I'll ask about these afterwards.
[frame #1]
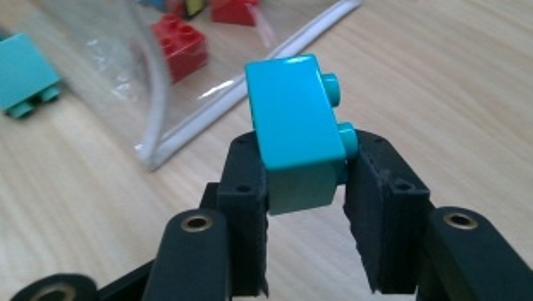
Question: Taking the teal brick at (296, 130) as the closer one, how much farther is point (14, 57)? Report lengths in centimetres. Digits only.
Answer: 10.0

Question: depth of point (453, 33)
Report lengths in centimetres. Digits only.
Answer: 26.5

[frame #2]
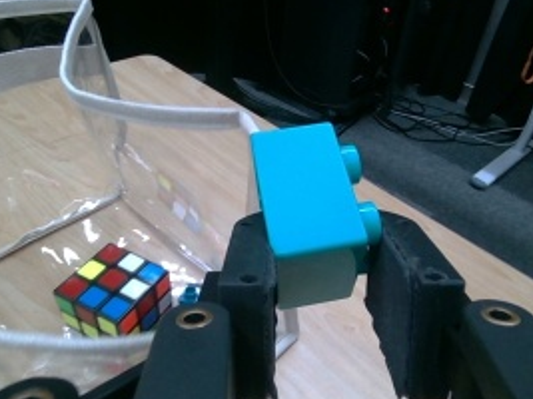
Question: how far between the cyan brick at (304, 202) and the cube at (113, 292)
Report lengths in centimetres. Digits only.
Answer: 24.5

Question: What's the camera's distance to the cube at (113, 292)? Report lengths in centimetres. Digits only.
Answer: 29.9

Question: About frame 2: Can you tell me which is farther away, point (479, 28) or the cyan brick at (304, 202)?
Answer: point (479, 28)

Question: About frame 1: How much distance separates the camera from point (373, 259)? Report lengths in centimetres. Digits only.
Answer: 8.0

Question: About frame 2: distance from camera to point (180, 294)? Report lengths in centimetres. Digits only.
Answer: 37.0

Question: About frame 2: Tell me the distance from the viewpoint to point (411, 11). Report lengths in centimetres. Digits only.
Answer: 144.9

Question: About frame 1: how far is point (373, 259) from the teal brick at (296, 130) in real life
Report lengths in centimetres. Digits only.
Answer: 3.3

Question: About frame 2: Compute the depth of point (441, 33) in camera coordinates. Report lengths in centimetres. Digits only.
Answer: 200.4

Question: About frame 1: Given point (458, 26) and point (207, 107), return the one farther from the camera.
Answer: point (458, 26)

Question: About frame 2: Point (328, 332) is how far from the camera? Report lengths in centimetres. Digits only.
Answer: 35.1

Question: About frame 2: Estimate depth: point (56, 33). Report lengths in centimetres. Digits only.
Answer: 32.4

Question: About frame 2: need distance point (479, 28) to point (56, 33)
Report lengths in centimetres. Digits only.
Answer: 206.4

